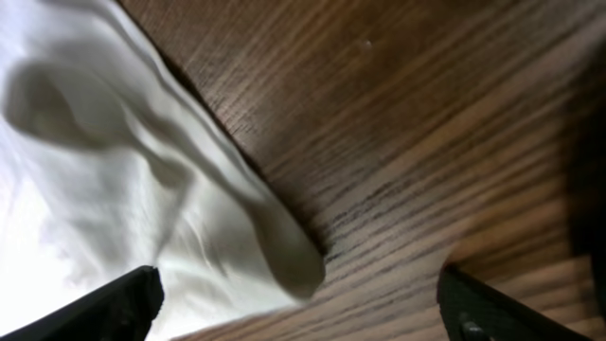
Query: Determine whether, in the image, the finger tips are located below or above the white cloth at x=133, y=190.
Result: below
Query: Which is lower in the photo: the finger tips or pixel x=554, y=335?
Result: pixel x=554, y=335
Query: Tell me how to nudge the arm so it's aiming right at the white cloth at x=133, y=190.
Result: 6.1cm left, 1.7cm up
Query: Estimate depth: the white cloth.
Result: about 11.3cm
